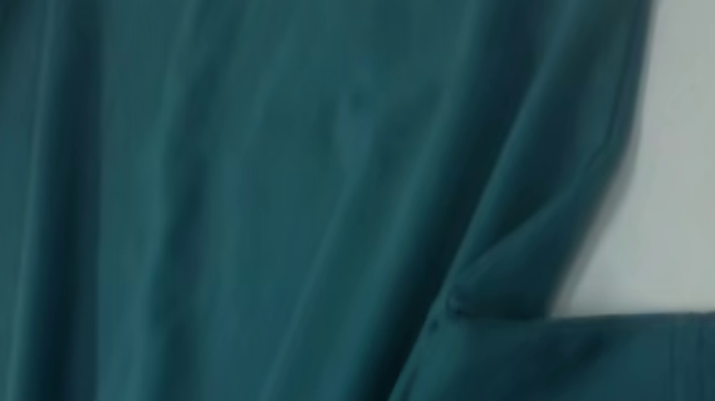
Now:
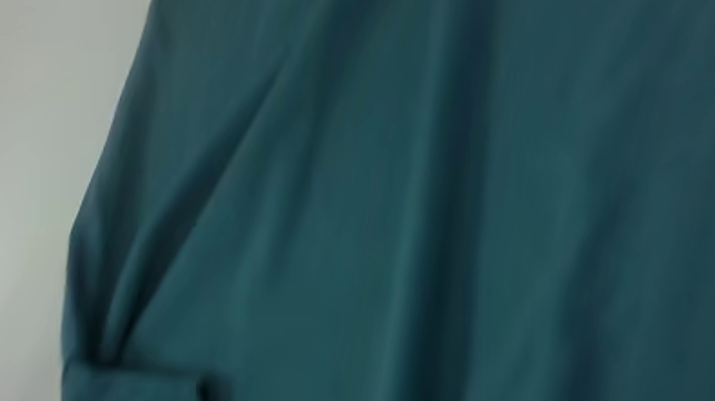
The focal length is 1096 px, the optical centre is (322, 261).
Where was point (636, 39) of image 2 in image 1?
[205, 35]
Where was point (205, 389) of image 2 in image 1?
out of view
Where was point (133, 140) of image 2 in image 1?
out of view
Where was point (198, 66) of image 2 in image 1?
out of view
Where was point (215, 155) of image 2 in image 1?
out of view
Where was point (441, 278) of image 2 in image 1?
[62, 303]
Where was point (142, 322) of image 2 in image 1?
out of view
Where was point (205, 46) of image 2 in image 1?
out of view
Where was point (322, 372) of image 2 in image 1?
out of view
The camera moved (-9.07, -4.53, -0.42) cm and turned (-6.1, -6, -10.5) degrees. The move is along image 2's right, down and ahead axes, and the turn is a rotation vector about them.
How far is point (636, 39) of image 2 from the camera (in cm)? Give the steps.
In image 1: (205, 35)
Lens distortion: small
Corrected for the turn = (205, 35) rotated by (6.1, 6, 10.5) degrees = (373, -96)
Disparity in x = 373 − 636 = -263 px
Pixels from centre = 373 − 322 = 51 px
Depth = (focal length × move right − pixels from centre × move ahead) / disparity = (1096 × (-9.07) − 51 × (-0.42)) / (-263) = (-9940.72 − (-21.42)) / (-263) = -9919.3 / (-263) = 37.7 cm
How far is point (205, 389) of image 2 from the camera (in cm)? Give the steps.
In image 1: out of view, so can't triangulate
Depth ≈ 46.6 cm
